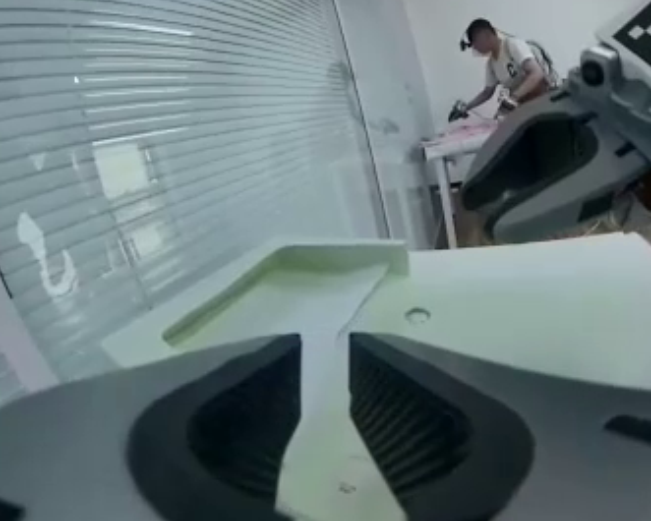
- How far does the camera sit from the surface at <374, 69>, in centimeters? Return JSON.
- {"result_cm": 106.5}
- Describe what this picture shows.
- A gripper's two dark-padded fingers are around a thin white piece over a pale table, with another robotic device at the upper right and a person in a white T-shirt working at a table in the background.
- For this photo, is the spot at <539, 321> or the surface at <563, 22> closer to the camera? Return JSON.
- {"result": "spot at <539, 321>"}
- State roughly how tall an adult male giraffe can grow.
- An adult male giraffe can grow to about 5.5 metres tall.
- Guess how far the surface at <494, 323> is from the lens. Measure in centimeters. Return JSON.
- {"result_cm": 30.1}
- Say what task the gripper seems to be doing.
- Handling a thin white piece
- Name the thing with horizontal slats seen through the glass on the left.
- Window blinds
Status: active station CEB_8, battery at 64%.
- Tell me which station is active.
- The active station is CEB_8.
